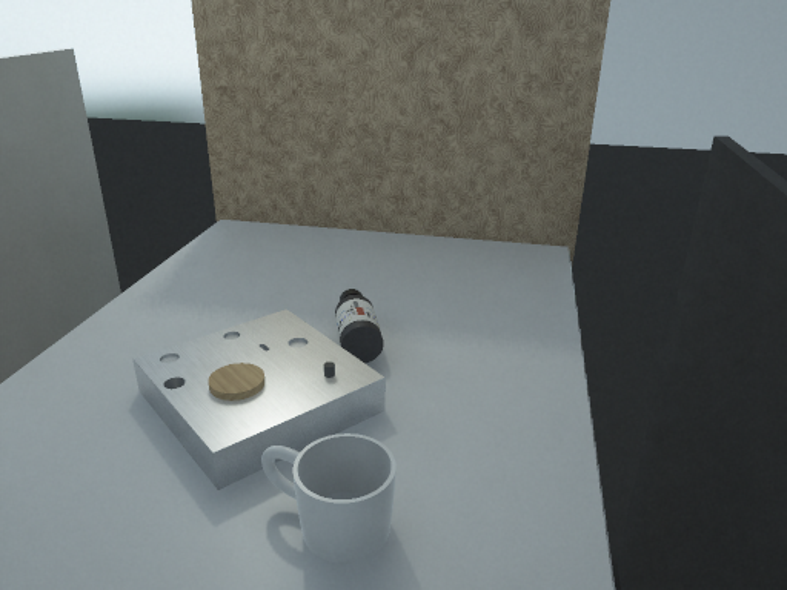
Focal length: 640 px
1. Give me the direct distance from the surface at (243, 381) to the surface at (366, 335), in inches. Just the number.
6
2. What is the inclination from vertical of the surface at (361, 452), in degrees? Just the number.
2
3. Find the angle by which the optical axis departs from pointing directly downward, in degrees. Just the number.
64
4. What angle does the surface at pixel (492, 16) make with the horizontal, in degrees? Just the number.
90
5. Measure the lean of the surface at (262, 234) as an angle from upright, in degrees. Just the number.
90
